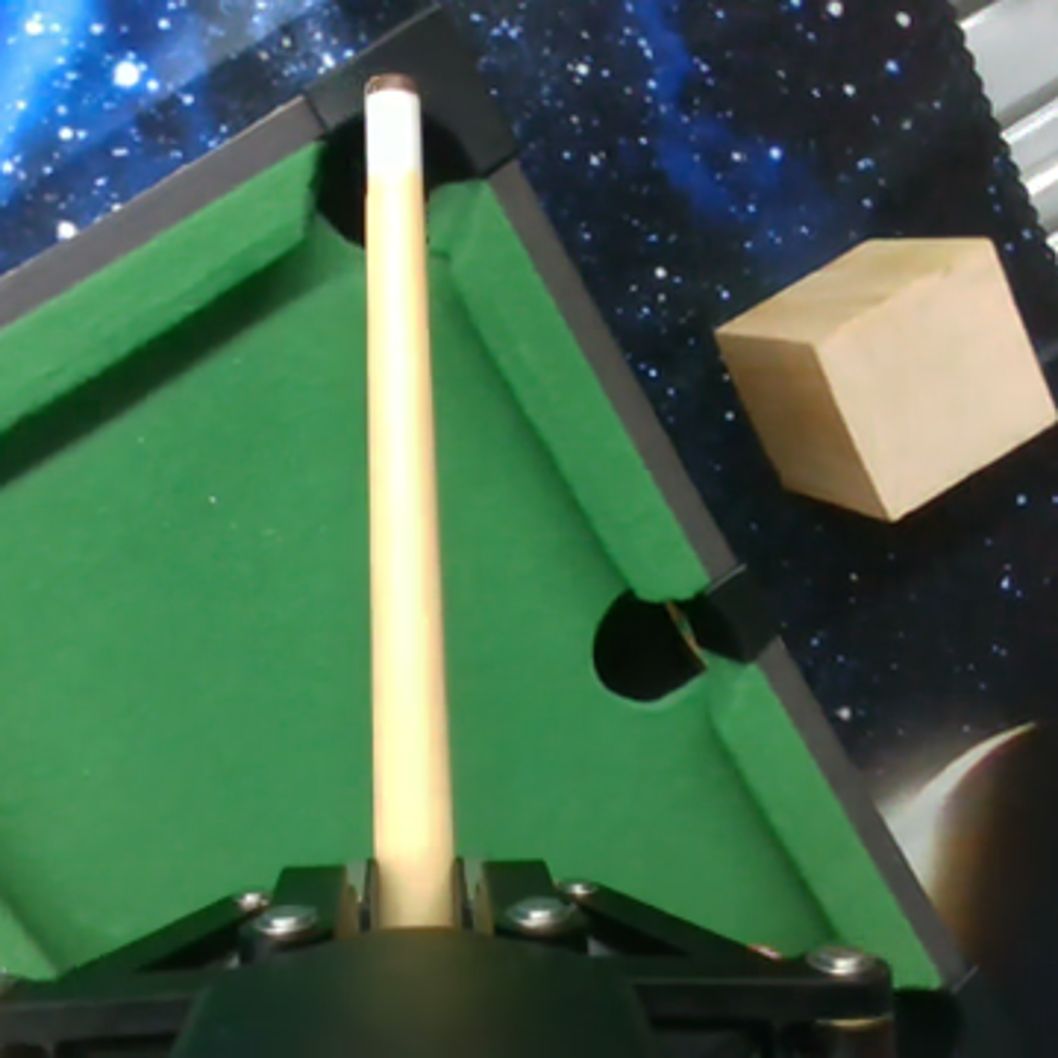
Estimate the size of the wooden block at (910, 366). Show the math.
True size ≈ 7.9 cm
Edge pixels: (762, 441), (1014, 314)
Size in the image = sqrt((1014 - 762)^2 + (441 - 314)^2) = 282 px
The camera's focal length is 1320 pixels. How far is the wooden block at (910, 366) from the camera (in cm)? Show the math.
Depth = focal length * true size / size in the image = 1320 * 7.9 / 282 = 37.0 cm
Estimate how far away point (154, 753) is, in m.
0.336
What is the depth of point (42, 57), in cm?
34.9
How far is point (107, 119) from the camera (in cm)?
35.5
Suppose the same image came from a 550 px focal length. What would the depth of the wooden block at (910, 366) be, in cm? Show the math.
Depth = focal length * true size / size in the image = 550 * 7.9 / 282 = 15.4 cm
